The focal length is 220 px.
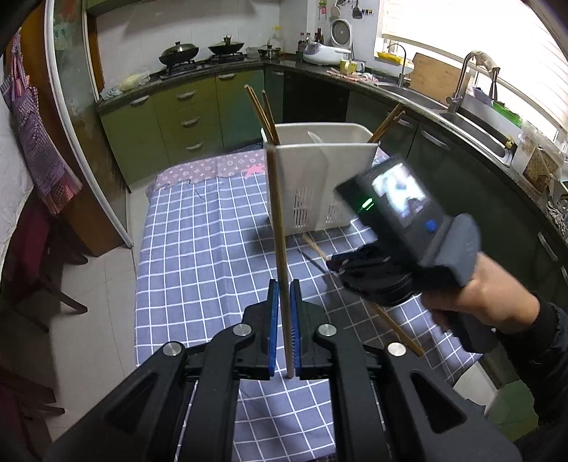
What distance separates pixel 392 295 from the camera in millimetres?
157

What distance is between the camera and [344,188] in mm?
165

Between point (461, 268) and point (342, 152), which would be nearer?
point (461, 268)

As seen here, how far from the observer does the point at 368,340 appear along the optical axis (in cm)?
24.3

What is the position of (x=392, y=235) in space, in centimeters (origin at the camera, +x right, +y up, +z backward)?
(7.9, -0.3, -15.0)

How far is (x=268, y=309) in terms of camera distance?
95 mm

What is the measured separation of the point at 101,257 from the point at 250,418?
4.934 feet

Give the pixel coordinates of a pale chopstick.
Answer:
(275, 219)

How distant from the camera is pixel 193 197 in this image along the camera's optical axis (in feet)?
1.34

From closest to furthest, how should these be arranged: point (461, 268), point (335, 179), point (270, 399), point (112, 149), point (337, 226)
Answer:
point (461, 268) < point (270, 399) < point (335, 179) < point (337, 226) < point (112, 149)

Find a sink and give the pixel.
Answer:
[477,128]

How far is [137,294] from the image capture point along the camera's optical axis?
0.27m

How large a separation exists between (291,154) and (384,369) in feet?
0.72

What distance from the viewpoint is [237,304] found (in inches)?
10.80

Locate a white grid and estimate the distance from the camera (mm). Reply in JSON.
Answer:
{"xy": [197, 248], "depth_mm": 330}

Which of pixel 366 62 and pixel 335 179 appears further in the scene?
pixel 366 62

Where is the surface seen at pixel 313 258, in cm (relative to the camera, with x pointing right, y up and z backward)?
(4.3, -4.1, -32.4)

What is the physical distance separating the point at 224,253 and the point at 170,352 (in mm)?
268

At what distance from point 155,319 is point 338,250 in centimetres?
28.6

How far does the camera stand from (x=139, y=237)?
123.6 centimetres
